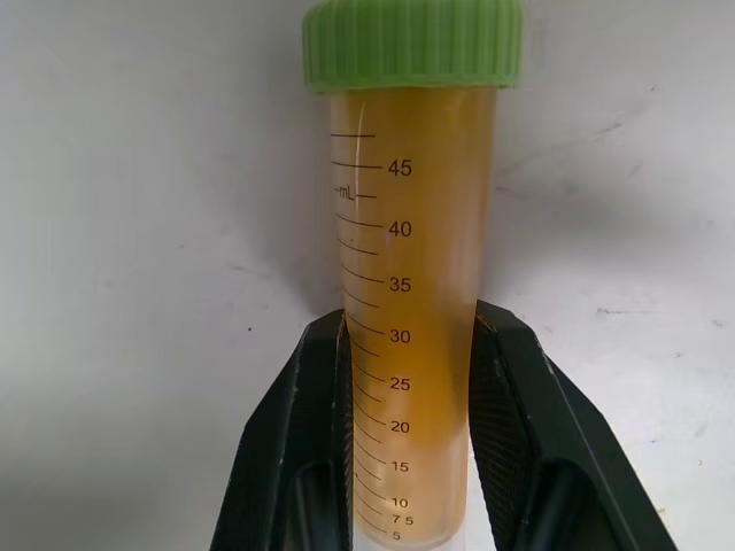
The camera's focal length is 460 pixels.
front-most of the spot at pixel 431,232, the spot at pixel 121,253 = the spot at pixel 431,232
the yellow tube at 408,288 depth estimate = 7.4 cm
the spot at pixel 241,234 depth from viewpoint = 10.1 cm
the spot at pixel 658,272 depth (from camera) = 9.5 cm
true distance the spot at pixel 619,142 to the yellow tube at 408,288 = 4.9 cm
